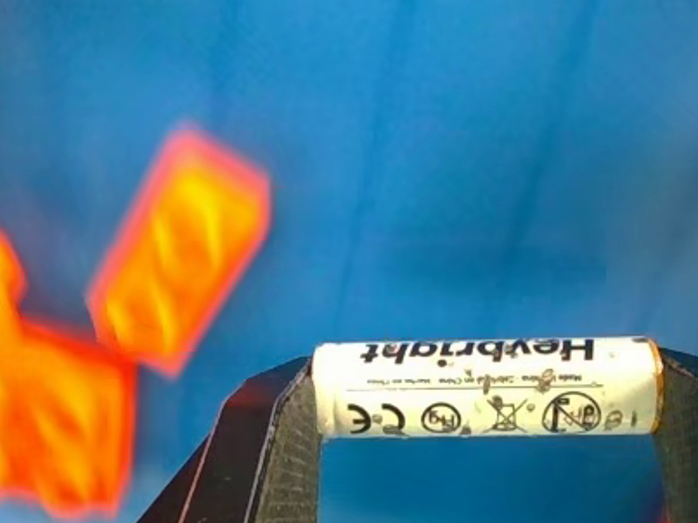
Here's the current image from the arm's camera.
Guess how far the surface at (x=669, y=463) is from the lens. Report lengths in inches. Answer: 3.5
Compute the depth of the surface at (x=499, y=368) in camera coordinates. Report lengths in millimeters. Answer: 97
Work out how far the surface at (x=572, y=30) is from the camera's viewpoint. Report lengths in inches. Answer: 4.2
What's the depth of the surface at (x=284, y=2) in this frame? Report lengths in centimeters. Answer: 11.0
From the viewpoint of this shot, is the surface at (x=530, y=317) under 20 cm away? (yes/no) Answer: Yes.
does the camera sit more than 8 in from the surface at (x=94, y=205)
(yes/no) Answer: No.
